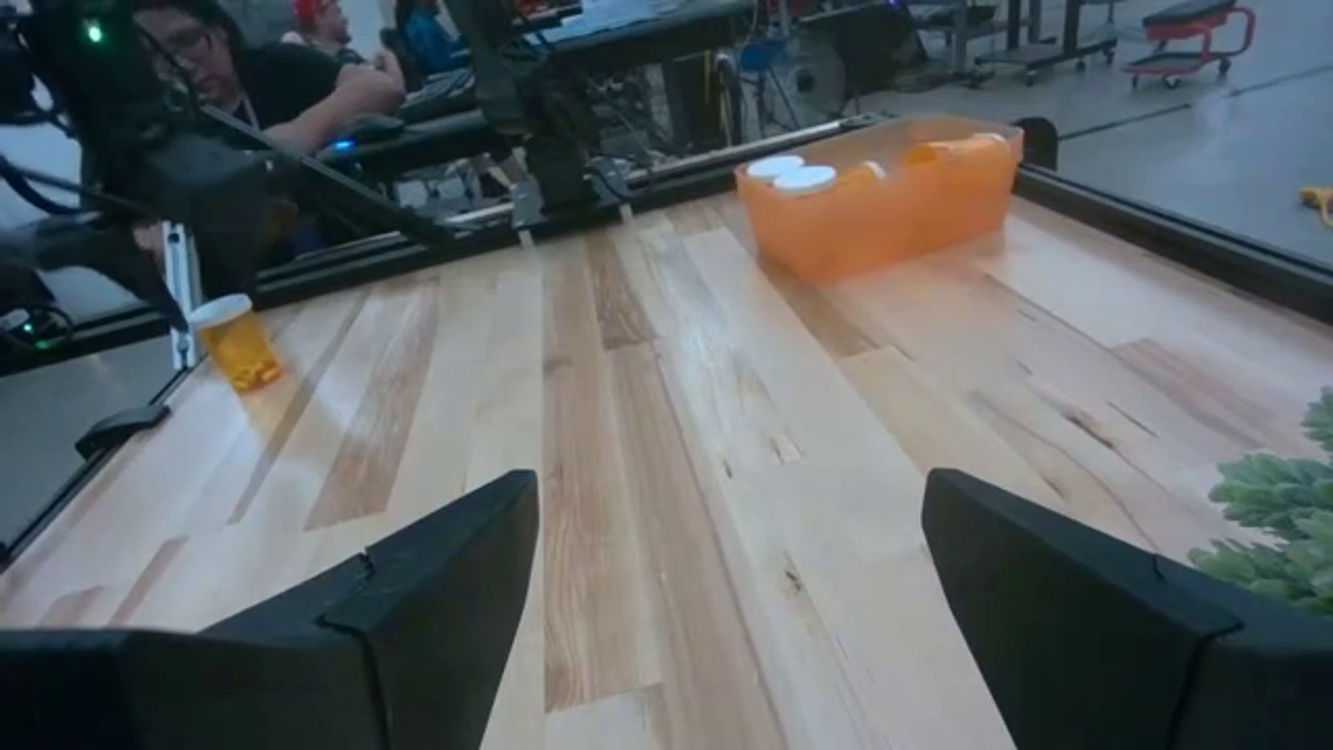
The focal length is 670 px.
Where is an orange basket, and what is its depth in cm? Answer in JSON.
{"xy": [913, 198], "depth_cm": 48.1}
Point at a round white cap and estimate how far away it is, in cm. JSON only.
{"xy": [219, 311], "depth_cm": 50.7}
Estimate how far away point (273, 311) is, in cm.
69.7
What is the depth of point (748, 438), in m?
0.35
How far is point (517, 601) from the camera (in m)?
0.09
